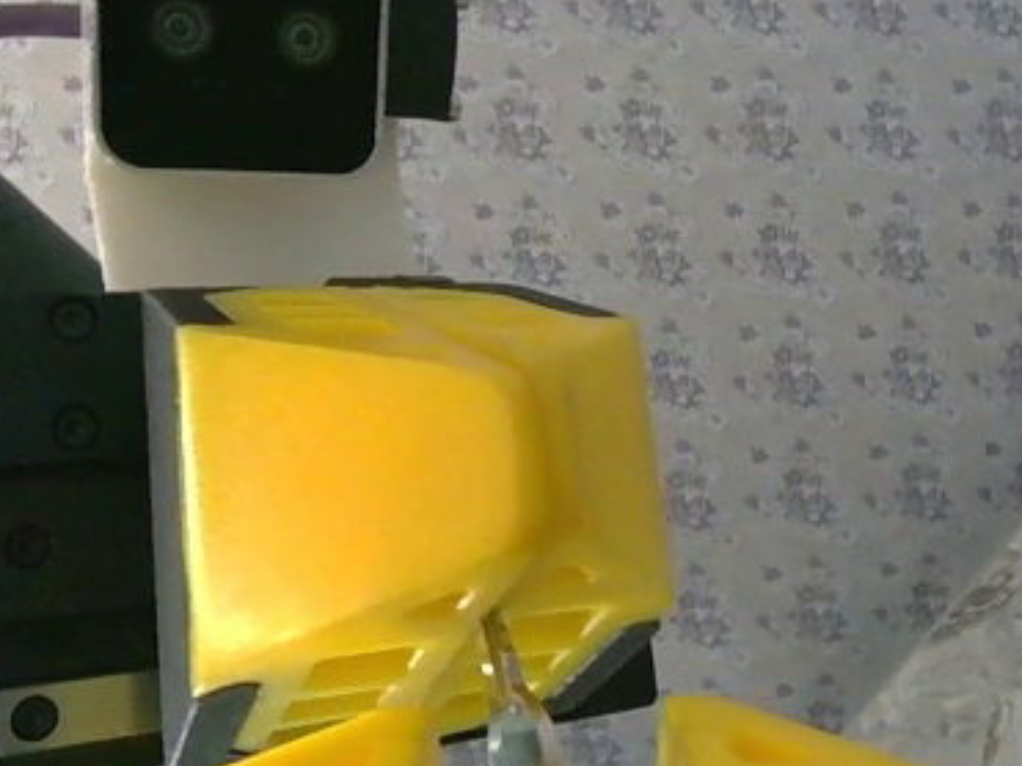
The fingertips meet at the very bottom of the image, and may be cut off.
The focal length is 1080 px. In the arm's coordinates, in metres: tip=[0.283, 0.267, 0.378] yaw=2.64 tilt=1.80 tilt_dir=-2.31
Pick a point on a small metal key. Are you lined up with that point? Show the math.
Small metal key: pixel (505, 654)
Spot straight below the gripper: (550, 753)
Gap right in the image ≈ 0.001 m
Gap up in the image ≈ 0.009 m
Image right, in the arm's axes = (cos(yaw), sin(yaw)) = (cos(2.64), sin(2.64)) = (-0.877, 0.481)
Image up, in the arm's axes = (-sin(yaw), cos(yaw)) = (-0.481, -0.877)
Move = gap right · image right + gap up · image up = 0.001 · (-0.877, 0.481) + 0.009 · (-0.481, -0.877) = (-0.005, -0.007) m
New position = tip + move = (0.283, 0.267) + (-0.005, -0.007) = (0.278, 0.260) m
Distance to move = √((-0.005)² + (-0.007)²) = 0.009 m
Lined up (within 0.02 m)? 0.009 < 0.02, so yes
